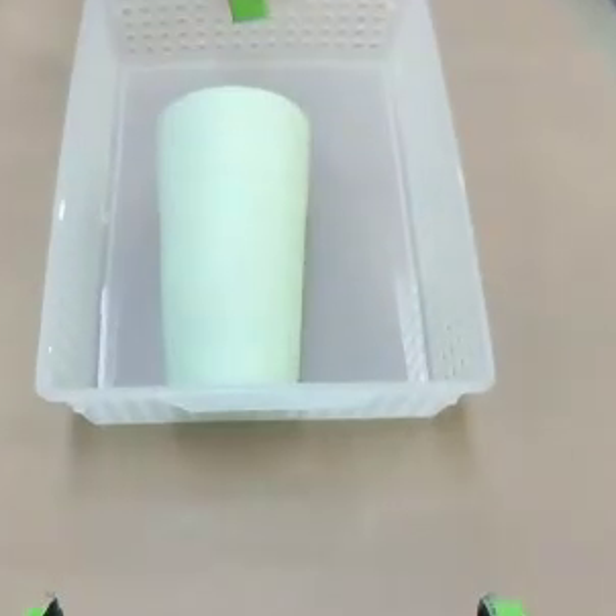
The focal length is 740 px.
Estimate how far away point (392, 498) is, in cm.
38.3
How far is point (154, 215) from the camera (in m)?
0.472
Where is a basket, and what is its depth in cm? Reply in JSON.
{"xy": [396, 333], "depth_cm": 43.1}
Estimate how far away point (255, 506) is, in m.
0.380
